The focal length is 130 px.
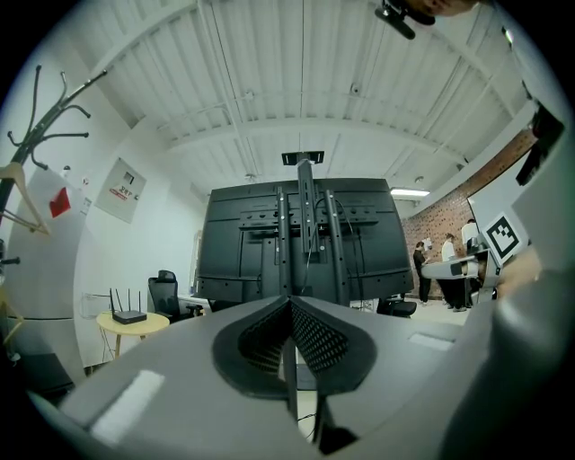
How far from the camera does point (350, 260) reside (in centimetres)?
58.5

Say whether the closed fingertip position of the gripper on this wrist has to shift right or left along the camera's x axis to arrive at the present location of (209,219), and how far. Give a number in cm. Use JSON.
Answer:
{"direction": "left", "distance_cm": 47.5}

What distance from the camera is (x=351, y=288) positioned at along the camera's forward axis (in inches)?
21.04

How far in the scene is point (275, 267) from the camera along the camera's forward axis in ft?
1.913

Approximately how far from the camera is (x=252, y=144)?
1.747 meters

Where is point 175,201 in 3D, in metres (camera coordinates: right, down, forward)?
(-1.851, -0.472, 1.839)

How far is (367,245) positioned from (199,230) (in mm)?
3124

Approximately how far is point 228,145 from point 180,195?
4.023 ft

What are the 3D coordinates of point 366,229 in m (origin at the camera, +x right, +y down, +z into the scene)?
(0.397, -0.003, 0.631)

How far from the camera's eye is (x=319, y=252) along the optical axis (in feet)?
1.925

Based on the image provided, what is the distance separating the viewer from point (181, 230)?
2028 mm

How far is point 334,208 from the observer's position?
541 millimetres

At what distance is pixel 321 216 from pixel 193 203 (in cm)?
290.0

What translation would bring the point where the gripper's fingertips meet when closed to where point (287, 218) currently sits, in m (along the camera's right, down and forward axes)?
(-0.011, -0.101, 0.446)

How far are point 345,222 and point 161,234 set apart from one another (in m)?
2.196

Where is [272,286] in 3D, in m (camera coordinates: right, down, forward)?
(-0.065, 0.242, 0.556)

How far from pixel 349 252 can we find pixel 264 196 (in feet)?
1.789

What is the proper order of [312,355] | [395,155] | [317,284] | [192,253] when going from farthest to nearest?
[192,253], [395,155], [317,284], [312,355]

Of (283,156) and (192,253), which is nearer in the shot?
(283,156)

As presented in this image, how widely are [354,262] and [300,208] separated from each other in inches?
13.93

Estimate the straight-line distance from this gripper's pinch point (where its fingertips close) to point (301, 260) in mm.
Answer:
486

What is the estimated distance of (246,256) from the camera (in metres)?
0.641

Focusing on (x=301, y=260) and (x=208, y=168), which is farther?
(x=208, y=168)

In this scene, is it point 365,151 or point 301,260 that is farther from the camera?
point 365,151

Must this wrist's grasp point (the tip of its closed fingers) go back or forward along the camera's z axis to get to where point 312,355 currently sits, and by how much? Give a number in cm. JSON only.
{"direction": "back", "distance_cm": 3.3}

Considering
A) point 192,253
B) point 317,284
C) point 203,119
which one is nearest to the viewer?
point 317,284

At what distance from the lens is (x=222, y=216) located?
2.440 feet
